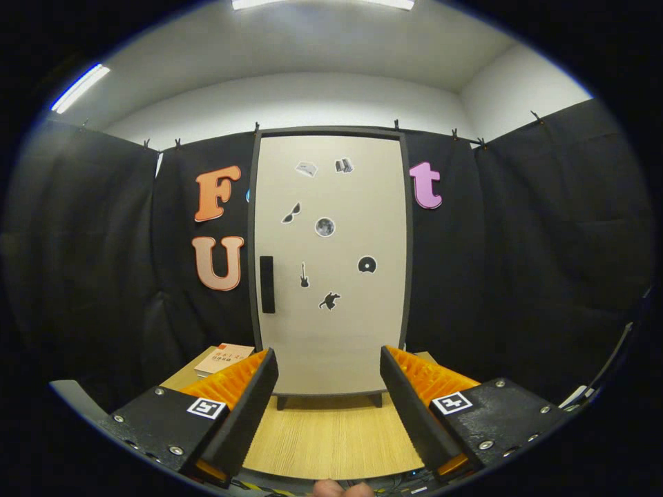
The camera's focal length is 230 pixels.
As for the dark vertical handle at column 267, row 284 and the book at column 224, row 359, the farther away is the book.
The camera sees the shoe cabinet at column 333, row 276 at a depth of 0.498 meters.
distance from the dark vertical handle at column 267, row 284 to the shoe cabinet at column 333, row 276 is roughly 0.148 meters
Point column 313, row 99 has a depth from the camera of 1.162 meters.
Of point column 378, row 121 and point column 294, row 139, the one with the larger depth is point column 378, row 121.
distance from the book at column 224, row 359 to point column 294, row 139 is roughly 0.842 meters
